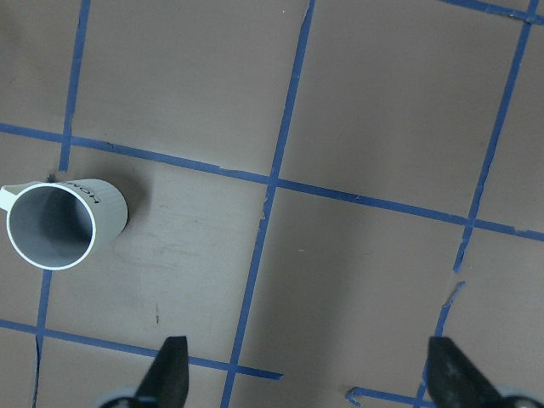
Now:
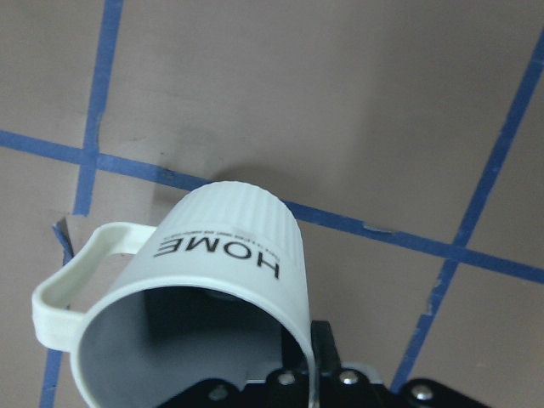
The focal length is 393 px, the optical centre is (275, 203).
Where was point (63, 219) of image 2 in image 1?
[53, 174]
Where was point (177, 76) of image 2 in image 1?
[112, 92]
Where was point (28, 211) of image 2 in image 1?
[33, 172]
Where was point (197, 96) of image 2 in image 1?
[124, 101]
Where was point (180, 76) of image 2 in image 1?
[114, 91]
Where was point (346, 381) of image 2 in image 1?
on the gripper
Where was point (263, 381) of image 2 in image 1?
on the gripper
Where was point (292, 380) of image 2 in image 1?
on the gripper
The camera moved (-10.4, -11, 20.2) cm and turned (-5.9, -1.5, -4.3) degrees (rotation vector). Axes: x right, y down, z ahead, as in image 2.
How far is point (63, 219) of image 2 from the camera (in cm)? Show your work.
In image 1: (53, 174)
Lens distortion: small
Corrected for the turn = (53, 174) rotated by (5.9, 1.5, 4.3) degrees = (67, 117)
Parallax in y = 117 − 219 = -102 px
Pixels from centre = 117 − 203 = -86 px
Depth = (focal length × move down − pixels from centre × move ahead) / parallax = (393 × (-11) − (-86) × 20.2) / (-102) = (-4323 − (-1737.2)) / (-102) = -2585.8 / (-102) = 25.4 cm
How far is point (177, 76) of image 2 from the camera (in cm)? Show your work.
In image 1: (112, 92)
Lens distortion: small
Corrected for the turn = (112, 92) rotated by (5.9, 1.5, 4.3) degrees = (129, 36)
Parallax in x = 129 − 177 = -48 px
Pixels from centre = 129 − 275 = -146 px
Depth = (focal length × move right − pixels from centre × move ahead) / parallax = (393 × (-10.4) − (-146) × 20.2) / (-48) = (-4087.2 − (-2949.2)) / (-48) = -1138 / (-48) = 23.7 cm
